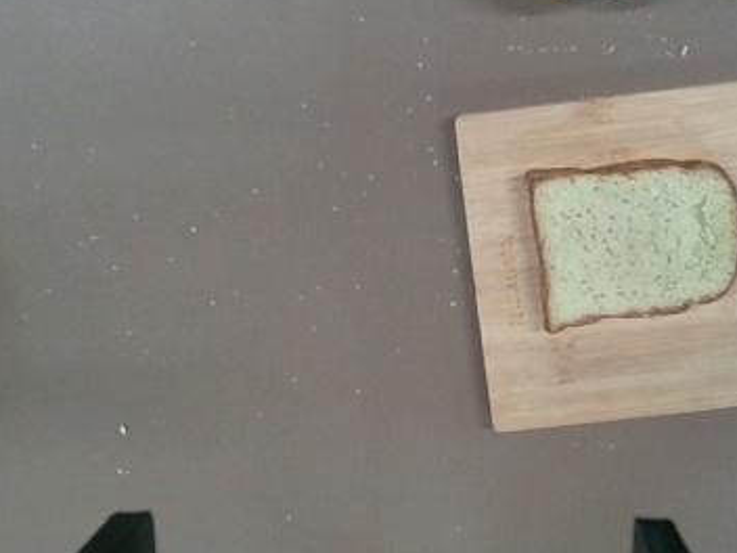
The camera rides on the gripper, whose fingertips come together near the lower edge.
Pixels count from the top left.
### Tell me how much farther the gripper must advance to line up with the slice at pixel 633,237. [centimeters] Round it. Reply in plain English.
In the gripper's forward direction, the gap from the tips to the slice at pixel 633,237 measures 40 cm.

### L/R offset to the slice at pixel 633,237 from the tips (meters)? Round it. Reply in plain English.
Measured sideways from the fingers, the position of the slice at pixel 633,237 is 0.14 m right.

